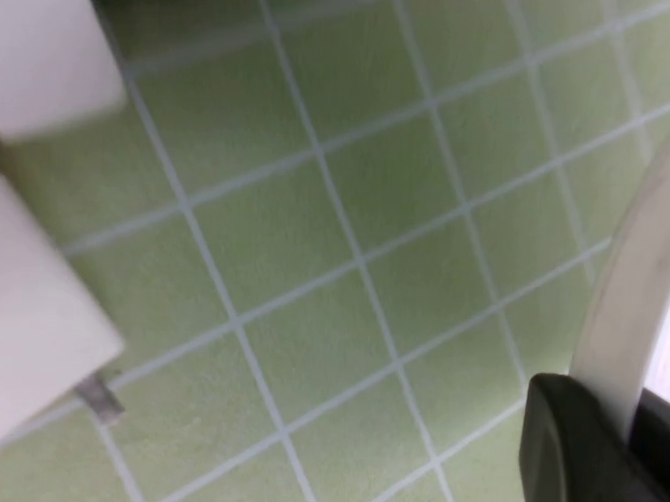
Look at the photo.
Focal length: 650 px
Looking at this photo, what's the depth of the surface at 286,73 (mm)? -> 207 millimeters.
What distance is the surface at 543,399 from the camera at (mm)? -> The surface at 543,399 sits about 103 millimeters away.
Looking at this photo, is the surface at 479,458 or the surface at 13,34 farther from where the picture was taken? -> The surface at 479,458, it's more distant.
Say the depth of the surface at 13,226. Measure in mm. -> Depth: 150 millimeters.
which one closer to camera, the surface at 5,206 or the surface at 635,214? -> Looks like the surface at 635,214.
I need the actual distance from the surface at 13,34 to the surface at 635,214, not the on-screen one. Measure in mm. -> Just about 135 millimeters.
